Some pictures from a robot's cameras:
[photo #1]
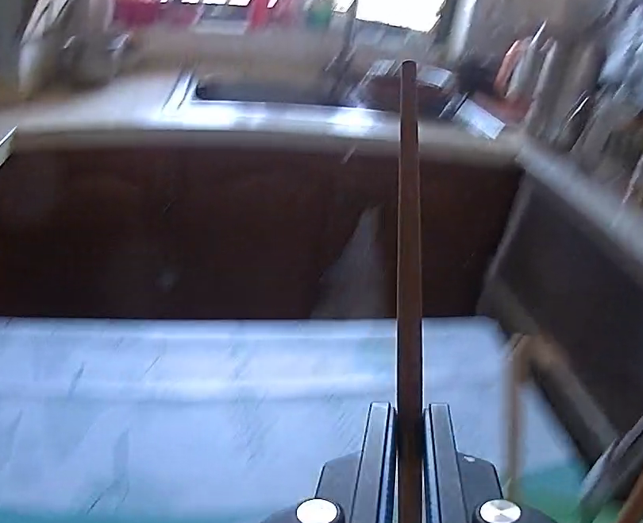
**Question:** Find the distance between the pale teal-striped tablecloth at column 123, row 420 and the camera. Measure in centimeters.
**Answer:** 40.2 cm.

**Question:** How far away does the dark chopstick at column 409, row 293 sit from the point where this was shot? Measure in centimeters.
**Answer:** 11.7 cm.

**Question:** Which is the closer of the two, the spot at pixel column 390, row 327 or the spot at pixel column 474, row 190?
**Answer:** The spot at pixel column 390, row 327.

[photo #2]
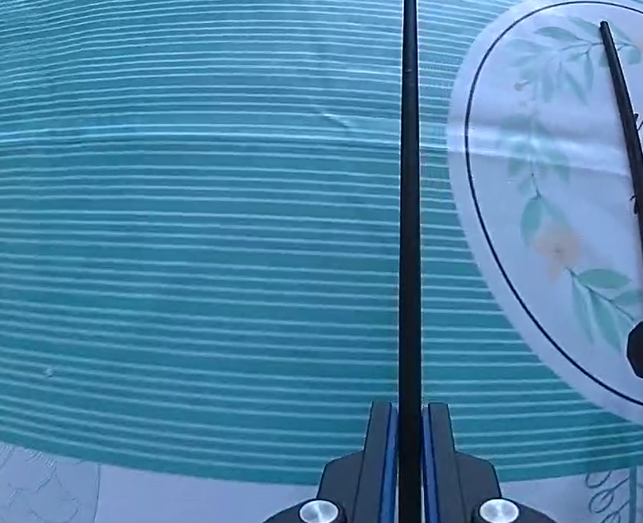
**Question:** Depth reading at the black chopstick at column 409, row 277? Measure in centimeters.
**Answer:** 13.4 cm.

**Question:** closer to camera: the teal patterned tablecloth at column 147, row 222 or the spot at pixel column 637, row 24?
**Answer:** The teal patterned tablecloth at column 147, row 222.

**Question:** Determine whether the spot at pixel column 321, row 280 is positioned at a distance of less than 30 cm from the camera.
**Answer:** Yep.

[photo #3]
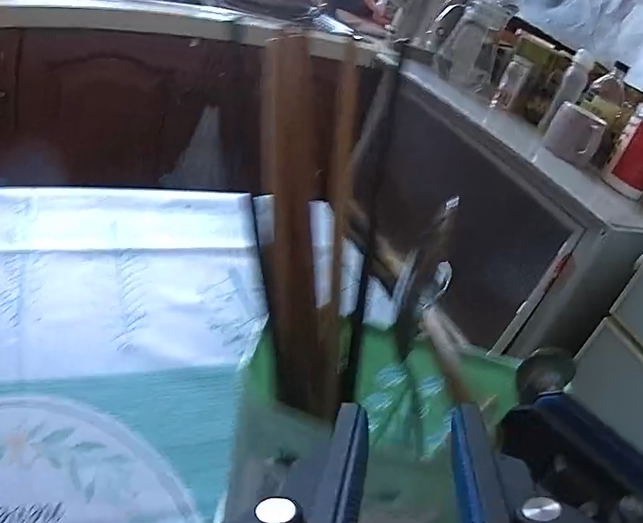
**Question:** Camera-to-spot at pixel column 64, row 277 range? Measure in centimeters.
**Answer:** 31.8 cm.

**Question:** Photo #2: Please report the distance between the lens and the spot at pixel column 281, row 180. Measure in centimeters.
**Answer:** 14.8 cm.

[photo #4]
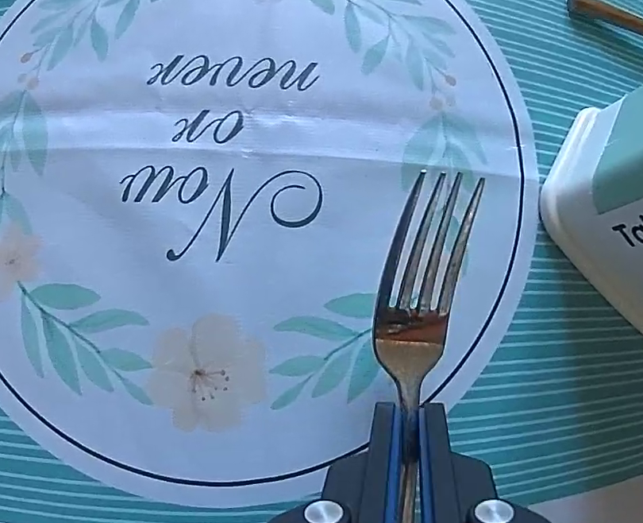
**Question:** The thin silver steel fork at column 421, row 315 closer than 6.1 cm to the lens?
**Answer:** Nope.

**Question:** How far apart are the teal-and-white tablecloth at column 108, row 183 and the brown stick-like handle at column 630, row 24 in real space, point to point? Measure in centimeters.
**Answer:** 19.2 cm.

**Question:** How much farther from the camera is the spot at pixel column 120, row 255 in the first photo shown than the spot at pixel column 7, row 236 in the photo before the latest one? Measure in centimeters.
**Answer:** 54.9 cm.

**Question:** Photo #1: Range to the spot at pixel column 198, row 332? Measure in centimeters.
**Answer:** 51.5 cm.

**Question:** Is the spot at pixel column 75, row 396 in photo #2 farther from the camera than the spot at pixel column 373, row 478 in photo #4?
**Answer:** Yep.

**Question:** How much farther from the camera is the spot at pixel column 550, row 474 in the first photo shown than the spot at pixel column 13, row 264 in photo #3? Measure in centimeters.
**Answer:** 8.6 cm.

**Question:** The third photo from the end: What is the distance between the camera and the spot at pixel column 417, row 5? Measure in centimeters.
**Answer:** 16.6 cm.

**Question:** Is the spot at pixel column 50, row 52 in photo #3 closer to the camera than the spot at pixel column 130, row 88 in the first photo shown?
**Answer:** Yep.

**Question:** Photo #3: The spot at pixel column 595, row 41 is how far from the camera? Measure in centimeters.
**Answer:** 77.7 cm.

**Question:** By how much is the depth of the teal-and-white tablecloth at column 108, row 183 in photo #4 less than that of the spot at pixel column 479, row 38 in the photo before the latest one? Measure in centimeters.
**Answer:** 68.9 cm.

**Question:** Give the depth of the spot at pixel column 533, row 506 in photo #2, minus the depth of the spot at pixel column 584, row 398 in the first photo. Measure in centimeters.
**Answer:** -63.1 cm.

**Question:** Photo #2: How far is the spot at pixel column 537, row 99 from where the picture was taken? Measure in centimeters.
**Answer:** 15.5 cm.

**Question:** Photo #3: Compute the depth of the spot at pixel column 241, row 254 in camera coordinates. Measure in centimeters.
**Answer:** 40.2 cm.

